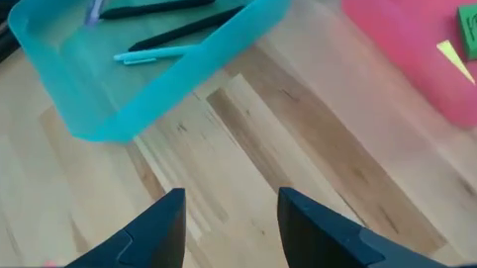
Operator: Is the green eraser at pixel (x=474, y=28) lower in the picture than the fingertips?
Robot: no
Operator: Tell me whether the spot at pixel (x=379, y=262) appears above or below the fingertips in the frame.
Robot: below
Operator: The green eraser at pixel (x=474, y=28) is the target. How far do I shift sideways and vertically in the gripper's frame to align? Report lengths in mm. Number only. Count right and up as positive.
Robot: (223, 55)
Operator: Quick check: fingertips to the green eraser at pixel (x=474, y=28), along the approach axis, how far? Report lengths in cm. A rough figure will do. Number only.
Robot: 20
